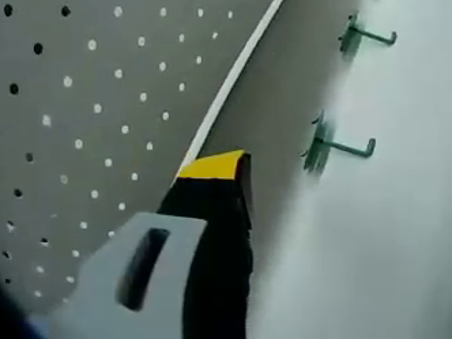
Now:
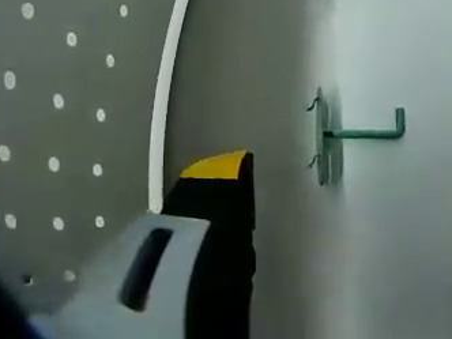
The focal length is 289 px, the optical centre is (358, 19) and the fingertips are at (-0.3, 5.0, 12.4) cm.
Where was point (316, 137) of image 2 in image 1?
[311, 140]
